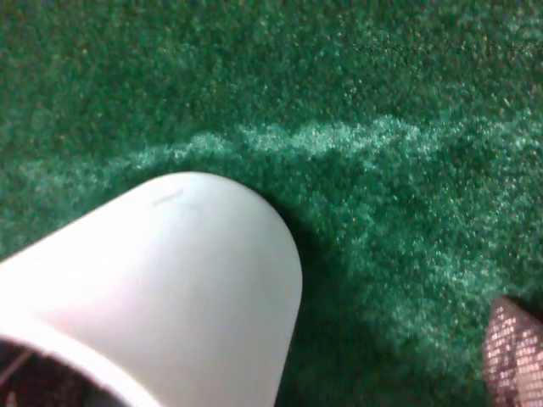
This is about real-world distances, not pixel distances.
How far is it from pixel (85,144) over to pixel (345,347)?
around 114 mm
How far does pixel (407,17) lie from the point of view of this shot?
around 146 mm
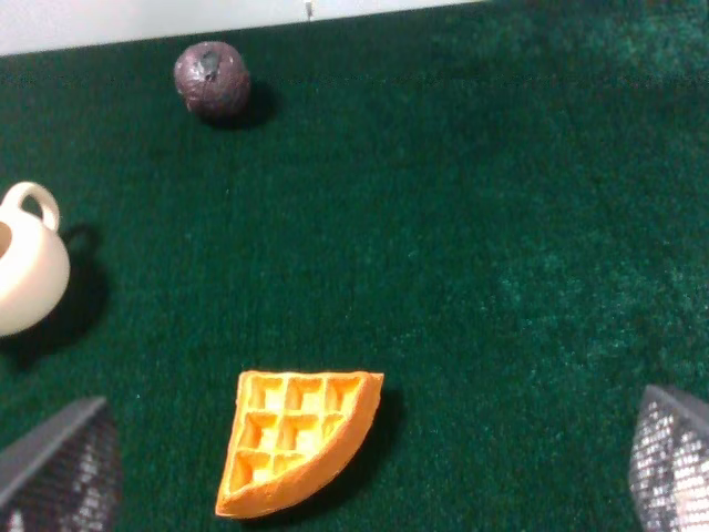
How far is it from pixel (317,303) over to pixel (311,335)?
around 25 mm
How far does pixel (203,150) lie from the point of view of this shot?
around 547 mm
